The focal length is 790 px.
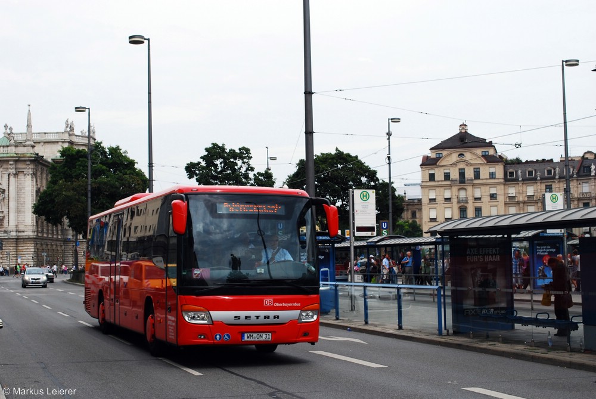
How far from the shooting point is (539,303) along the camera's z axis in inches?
596

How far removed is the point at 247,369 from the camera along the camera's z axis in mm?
12461

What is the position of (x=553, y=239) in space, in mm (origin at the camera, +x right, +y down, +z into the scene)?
(9045, 1414, 28109)

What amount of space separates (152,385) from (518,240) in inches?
730

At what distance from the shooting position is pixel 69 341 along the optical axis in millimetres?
17219

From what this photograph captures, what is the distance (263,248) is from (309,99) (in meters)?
9.18

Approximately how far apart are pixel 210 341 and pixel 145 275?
9.79 feet

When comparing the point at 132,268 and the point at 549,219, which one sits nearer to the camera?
the point at 549,219

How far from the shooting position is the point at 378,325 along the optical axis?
1967cm

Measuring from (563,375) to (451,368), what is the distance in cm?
169

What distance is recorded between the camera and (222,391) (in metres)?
10.2

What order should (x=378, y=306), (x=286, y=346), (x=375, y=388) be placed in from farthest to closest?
(x=378, y=306), (x=286, y=346), (x=375, y=388)

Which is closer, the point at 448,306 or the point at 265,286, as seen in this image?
the point at 265,286

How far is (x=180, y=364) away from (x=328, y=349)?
3.28 m

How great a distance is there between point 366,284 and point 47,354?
845cm

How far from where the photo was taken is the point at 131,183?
68.1m

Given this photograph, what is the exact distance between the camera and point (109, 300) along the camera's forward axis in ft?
60.6

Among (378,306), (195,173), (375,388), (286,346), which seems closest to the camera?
(375,388)

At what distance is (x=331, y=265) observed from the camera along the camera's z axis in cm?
2631

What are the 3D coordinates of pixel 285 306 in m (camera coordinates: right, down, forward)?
(-0.20, 1.73, 12.82)

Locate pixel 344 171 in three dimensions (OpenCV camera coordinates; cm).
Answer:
(452, -274, 7762)

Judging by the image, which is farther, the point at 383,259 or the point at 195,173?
the point at 195,173

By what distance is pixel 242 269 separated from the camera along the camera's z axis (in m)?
12.7
